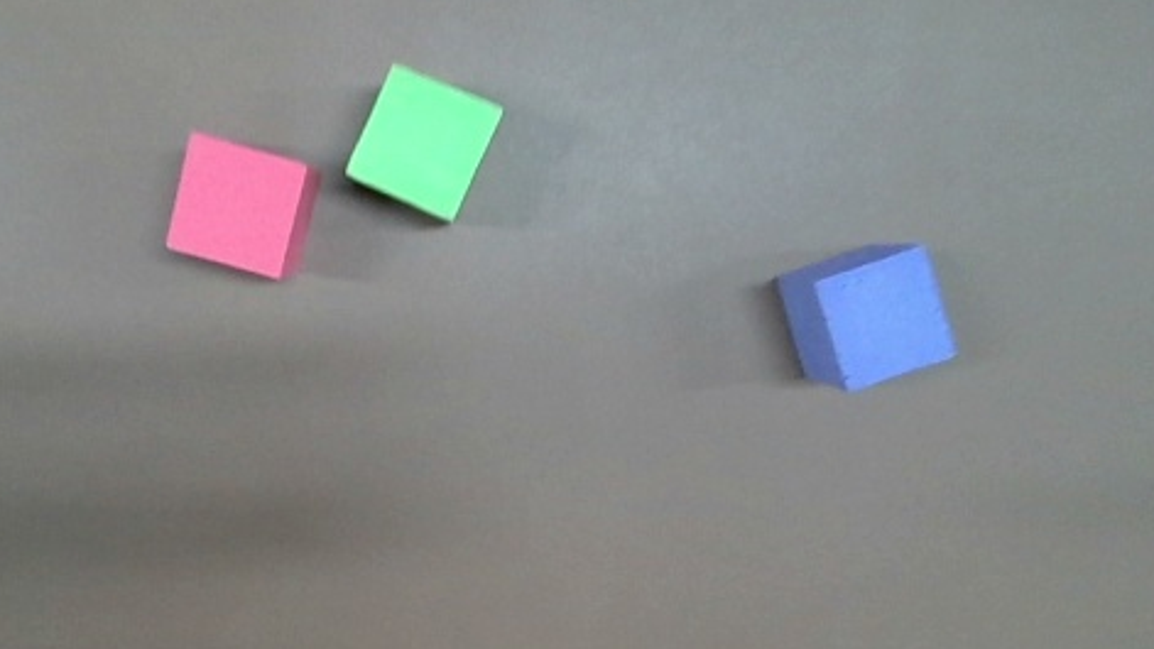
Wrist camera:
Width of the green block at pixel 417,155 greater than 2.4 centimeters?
Yes.
